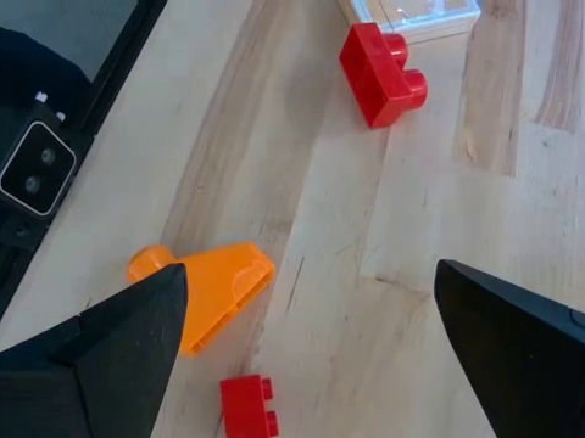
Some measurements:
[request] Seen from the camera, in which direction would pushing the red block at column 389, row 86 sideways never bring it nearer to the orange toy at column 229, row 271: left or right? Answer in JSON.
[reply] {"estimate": "right"}
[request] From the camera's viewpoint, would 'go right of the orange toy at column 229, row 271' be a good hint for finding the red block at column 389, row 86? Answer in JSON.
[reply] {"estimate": "yes"}
